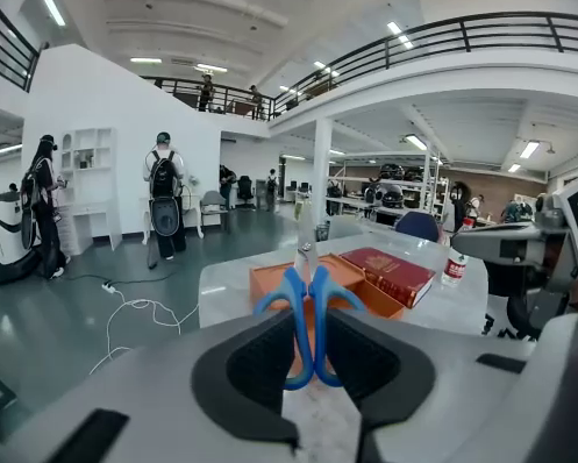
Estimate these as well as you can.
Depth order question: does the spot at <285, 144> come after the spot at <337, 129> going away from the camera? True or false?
True
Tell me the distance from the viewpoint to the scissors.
Approximately 0.11 metres
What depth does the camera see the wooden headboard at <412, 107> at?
Wooden headboard not visible
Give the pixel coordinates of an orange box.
<371, 291>
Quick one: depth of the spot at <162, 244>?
Approximately 2.10 metres
